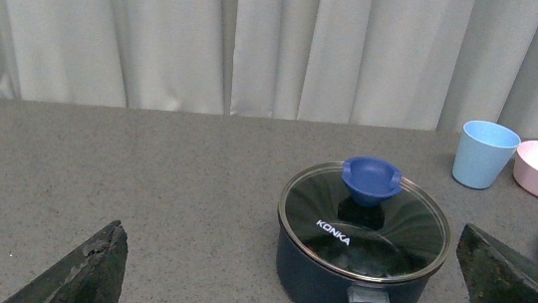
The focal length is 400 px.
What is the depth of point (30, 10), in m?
0.650
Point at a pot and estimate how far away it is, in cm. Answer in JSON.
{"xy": [356, 263], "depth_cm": 33.9}
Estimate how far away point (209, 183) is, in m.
0.565
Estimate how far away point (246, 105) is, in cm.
72.8
